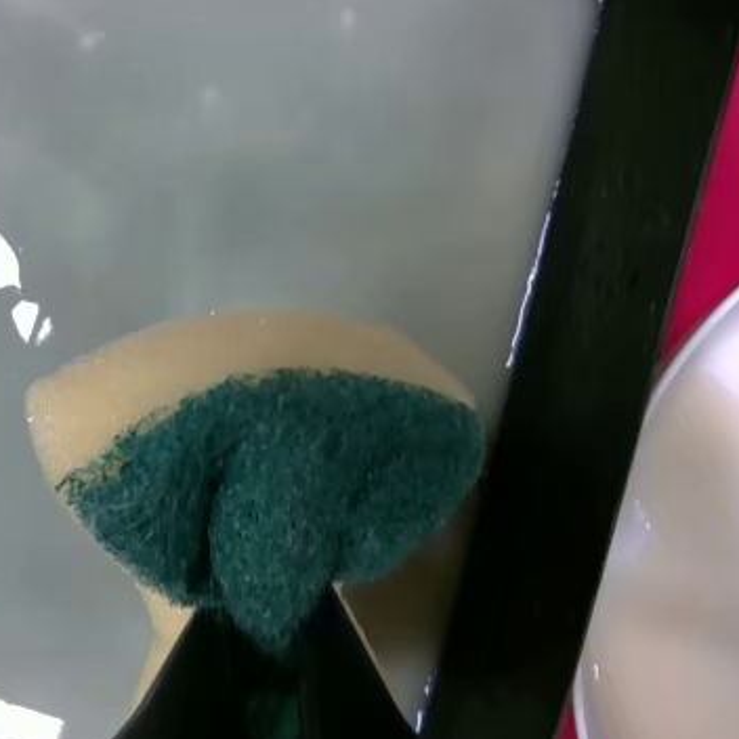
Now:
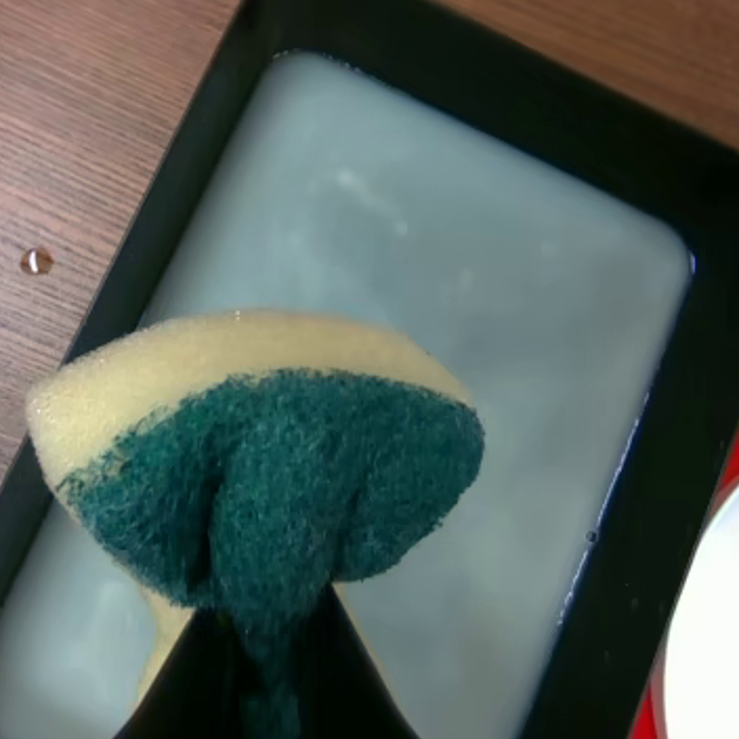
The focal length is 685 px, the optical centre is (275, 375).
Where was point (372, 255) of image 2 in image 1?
[47, 94]
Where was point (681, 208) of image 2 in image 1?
out of view
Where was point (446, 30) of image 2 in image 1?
out of view
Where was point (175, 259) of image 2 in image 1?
out of view
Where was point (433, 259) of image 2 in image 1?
[150, 79]
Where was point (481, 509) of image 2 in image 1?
hidden
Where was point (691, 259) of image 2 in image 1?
out of view
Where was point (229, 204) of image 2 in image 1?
out of view
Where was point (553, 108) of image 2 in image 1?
out of view
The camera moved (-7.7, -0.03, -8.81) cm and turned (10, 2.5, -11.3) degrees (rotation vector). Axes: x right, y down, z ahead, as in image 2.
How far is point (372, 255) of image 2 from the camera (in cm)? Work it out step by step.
Match in image 1: (47, 94)
Lens distortion: small
Corrected for the turn = (47, 94) rotated by (-10, -2.5, 11.3) degrees = (74, 183)
Disparity in x = 74 - 372 = -298 px
Pixels from centre = 74 - 275 = -201 px
Depth = (focal length * move right - pixels from centre * move ahead) / disparity = (685 * (-7.7) - (-201) * (-8.81)) / (-298) = (-5274.5 - 1770.81) / (-298) = -7045.31 / (-298) = 23.6 cm
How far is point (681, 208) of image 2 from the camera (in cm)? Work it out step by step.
Match in image 1: out of view, so can't triangulate
Estimated depth ~ 23.5 cm
